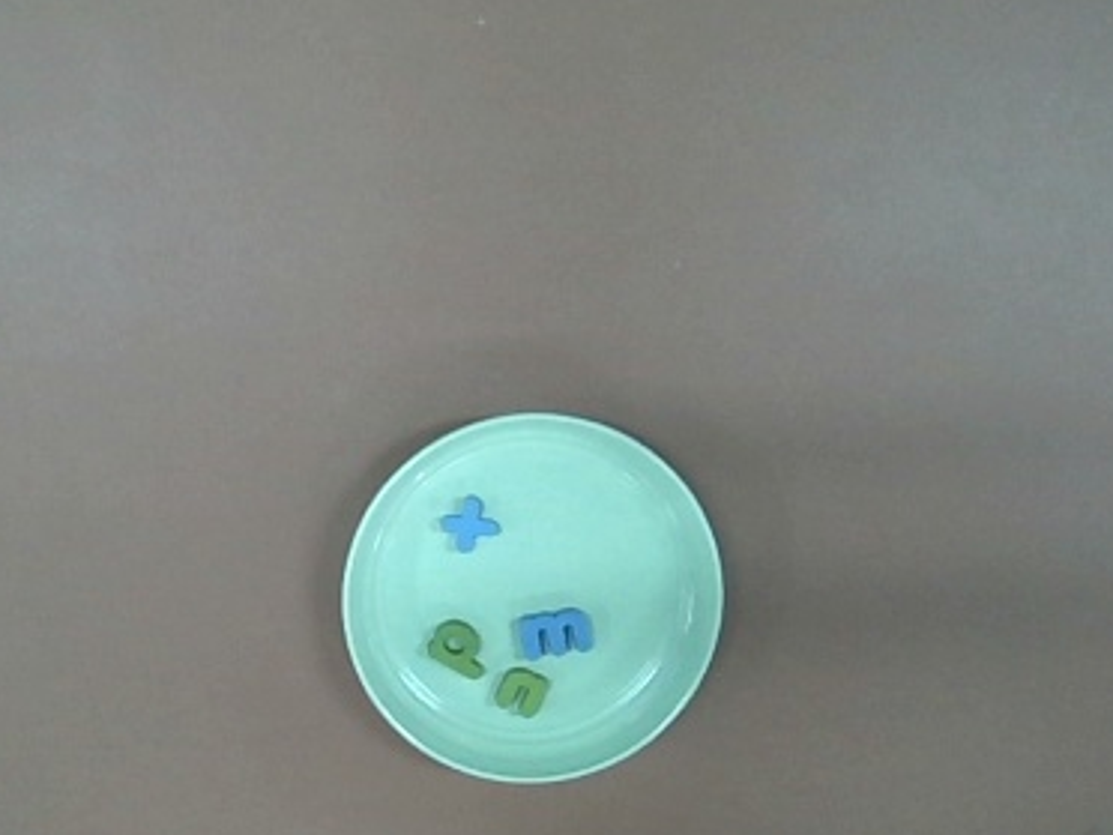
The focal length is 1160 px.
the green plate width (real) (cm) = 20.0
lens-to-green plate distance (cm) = 62.9
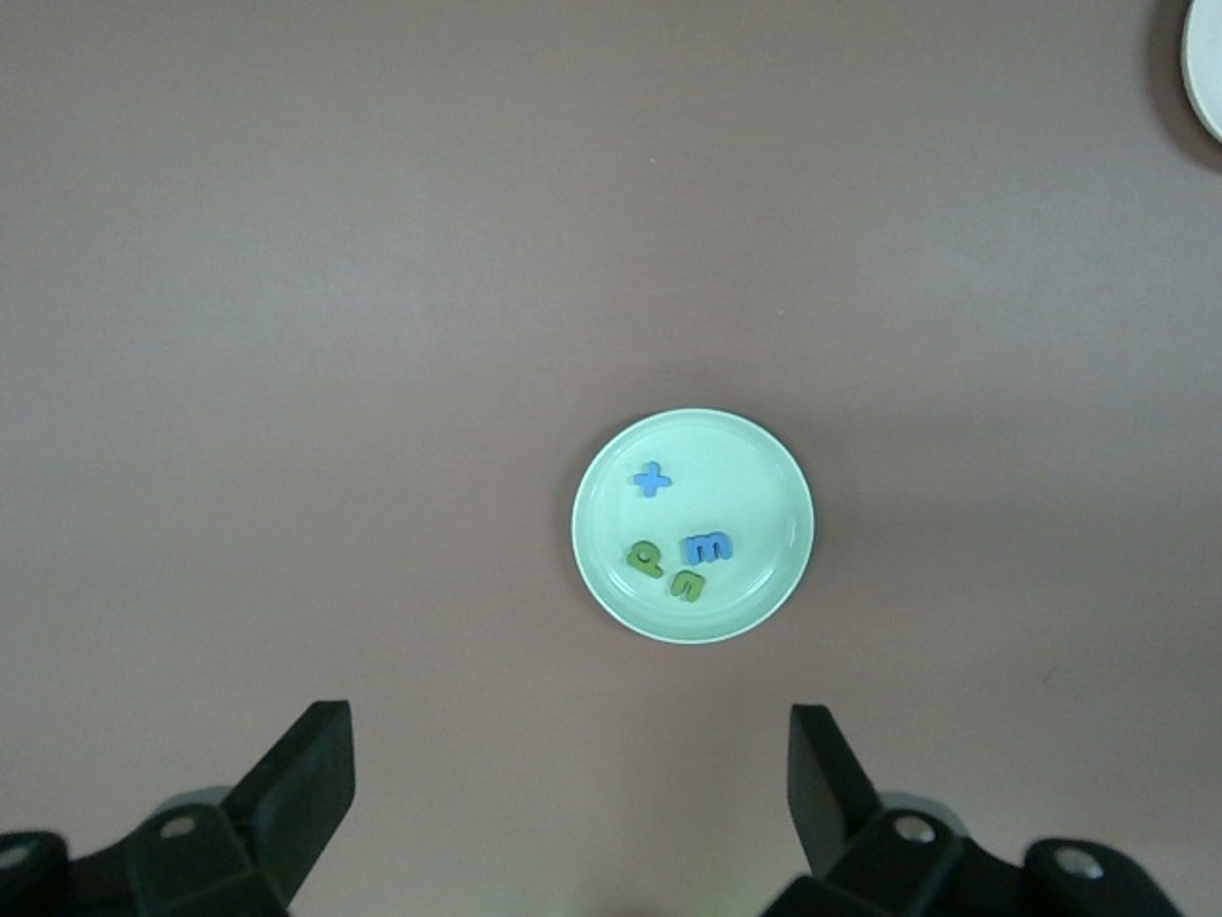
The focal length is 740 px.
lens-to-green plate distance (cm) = 63.1
